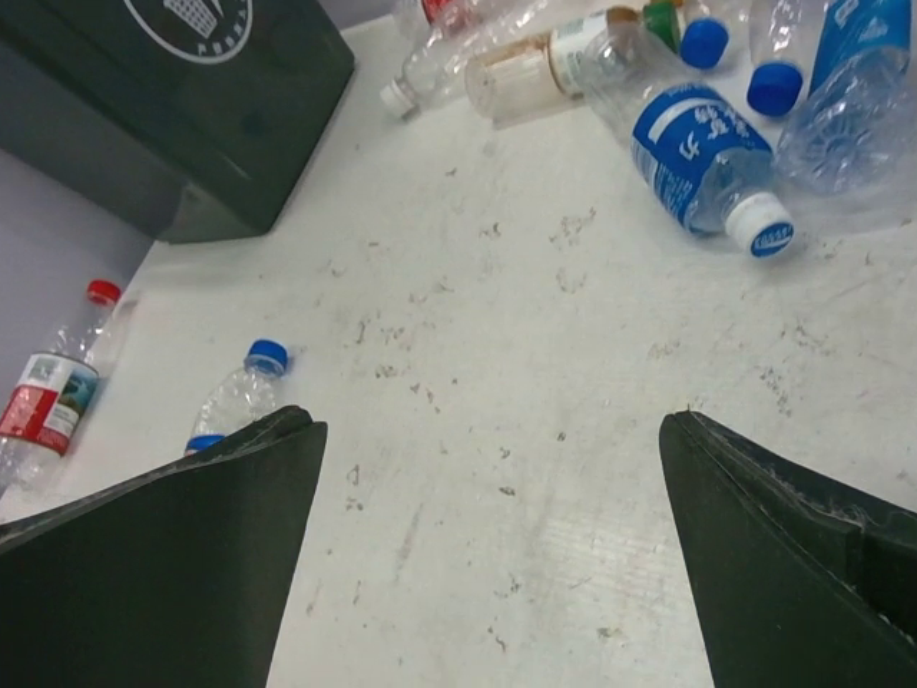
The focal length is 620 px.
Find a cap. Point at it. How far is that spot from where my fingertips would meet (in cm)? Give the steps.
Where the fingertips would meet: pixel (488, 419), depth: about 14.9 cm
Cap: pixel (761, 230), depth: about 31.9 cm
Ahead = object depth - fingertip depth = 31.9 - 14.9 = 17.0 cm
Right of the fingertips: about 13.7 cm
Down from the fingertips: about -7.6 cm
Total distance = sqrt(ahead^2 + right^2 + down^2) = sqrt(17.0^2 + 13.7^2 + (-7.6)^2) = 23.1 cm
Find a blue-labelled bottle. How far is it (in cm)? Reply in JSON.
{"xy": [853, 125], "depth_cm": 30.6}
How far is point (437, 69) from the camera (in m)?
0.582
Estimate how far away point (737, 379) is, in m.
0.331
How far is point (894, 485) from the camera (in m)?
0.273
